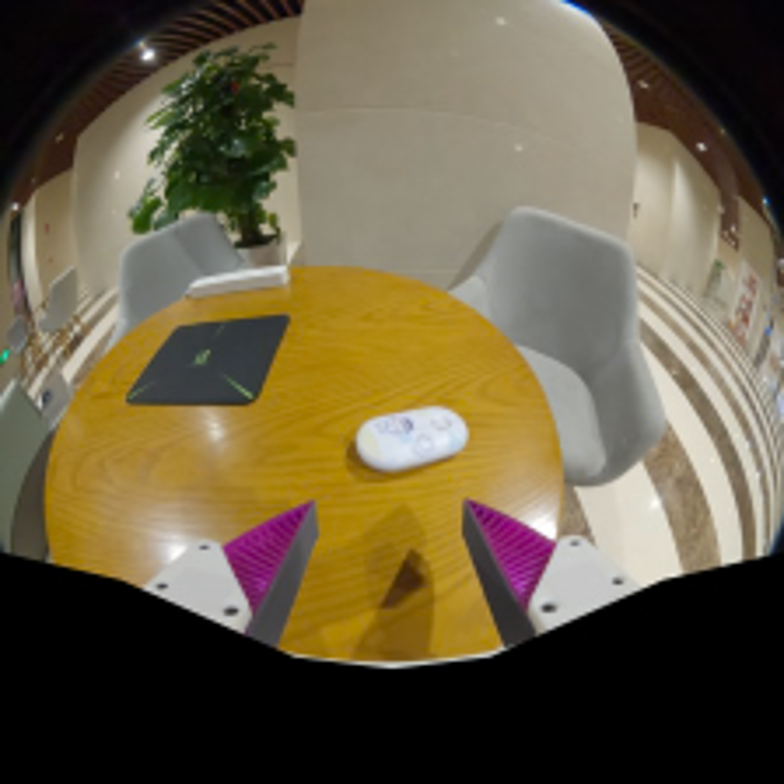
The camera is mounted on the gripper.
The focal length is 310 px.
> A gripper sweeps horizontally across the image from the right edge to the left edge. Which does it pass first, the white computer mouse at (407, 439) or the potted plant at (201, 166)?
The white computer mouse.
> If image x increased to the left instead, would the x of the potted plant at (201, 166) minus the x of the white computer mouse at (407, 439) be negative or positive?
Positive.
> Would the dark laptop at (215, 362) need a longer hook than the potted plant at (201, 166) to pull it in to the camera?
No.
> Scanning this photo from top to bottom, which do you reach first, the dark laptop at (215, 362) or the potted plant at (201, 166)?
The potted plant.
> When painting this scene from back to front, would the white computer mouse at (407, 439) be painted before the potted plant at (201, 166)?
No.
